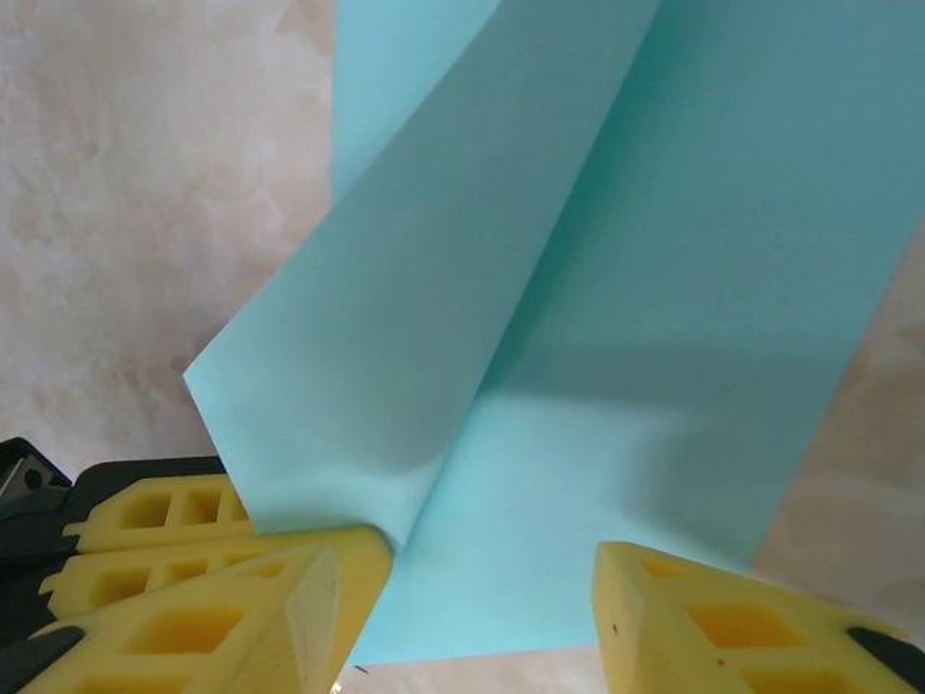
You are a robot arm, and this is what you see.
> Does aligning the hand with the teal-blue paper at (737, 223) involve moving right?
yes
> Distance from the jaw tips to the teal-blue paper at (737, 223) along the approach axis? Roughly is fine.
approx. 1 cm
